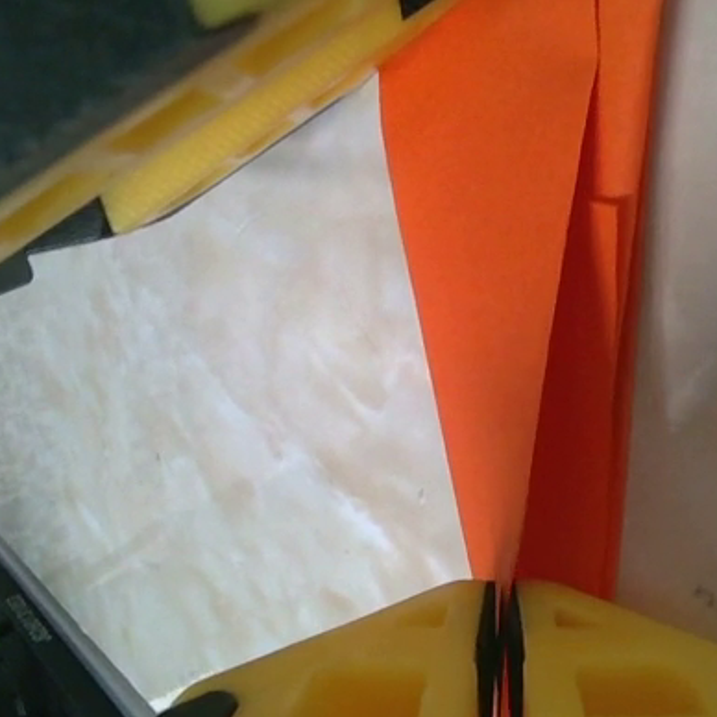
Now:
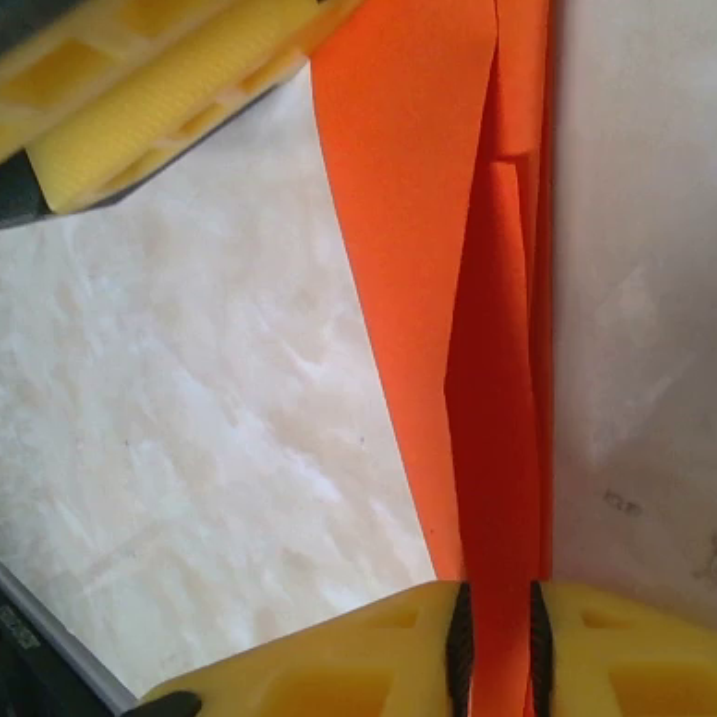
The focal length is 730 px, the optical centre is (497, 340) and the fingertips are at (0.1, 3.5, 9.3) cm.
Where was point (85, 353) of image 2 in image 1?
[118, 360]
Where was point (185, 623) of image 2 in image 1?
[208, 642]
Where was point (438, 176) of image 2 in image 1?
[525, 214]
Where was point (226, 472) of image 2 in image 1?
[265, 502]
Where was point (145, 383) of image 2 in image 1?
[182, 400]
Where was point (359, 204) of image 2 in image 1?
[430, 238]
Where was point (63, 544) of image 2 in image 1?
[81, 543]
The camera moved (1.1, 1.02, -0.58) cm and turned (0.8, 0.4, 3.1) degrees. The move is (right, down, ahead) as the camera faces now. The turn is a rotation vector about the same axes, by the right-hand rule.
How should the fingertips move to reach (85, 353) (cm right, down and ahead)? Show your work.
Same point in image 1: (118, 360)
Lens distortion: small
With the camera's turn undone = (118, 360) rotated by (-0.8, -0.4, -3.1) degrees = (113, 391)
Shift in y = 391 - 353 = 38 px
Pixels from centre = 391 - 340 = 51 px
Depth = (focal length · move down - pixels from centre · move ahead) / shift = (730 · 1.02 - 51 · (-0.58)) / 38 = (744.6 - (-29.58)) / 38 = 774.18 / 38 = 20.4 cm
Right of the camera = (x - centre x) · depth / focal length = (85 - 497) · 20.4 / 730 = -11.5 cm
Down from the camera = (y - centre y) · depth / focal length = (353 - 340) · 20.4 / 730 = 0.4 cm
From the fingertips = (right, down, depth) - fingertips = (-11.5, 0.4, 20.4) - (0.1, 3.5, 9.3) = (-11.6, -3.1, 11.1) cm
Between the fingers? no
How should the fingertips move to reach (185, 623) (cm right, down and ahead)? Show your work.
Same point in image 1: (208, 642)
Lens distortion: small
With the camera's turn undone = (208, 642) rotated by (-0.8, -0.4, -3.1) degrees = (218, 670)
Shift in y = 670 - 623 = 47 px
Pixels from centre = 670 - 340 = 330 px
Depth = (focal length · move down - pixels from centre · move ahead) / shift = (730 · 1.02 - 330 · (-0.58)) / 47 = (744.6 - (-191.4)) / 47 = 936 / 47 = 19.9 cm
Right of the camera = (x - centre x) · depth / focal length = (185 - 497) · 19.9 / 730 = -8.5 cm
Down from the camera = (y - centre y) · depth / focal length = (623 - 340) · 19.9 / 730 = 7.7 cm
From the fingertips = (right, down, depth) - fingertips = (-8.5, 7.7, 19.9) - (0.1, 3.5, 9.3) = (-8.6, 4.2, 10.6) cm
Between the fingers? no
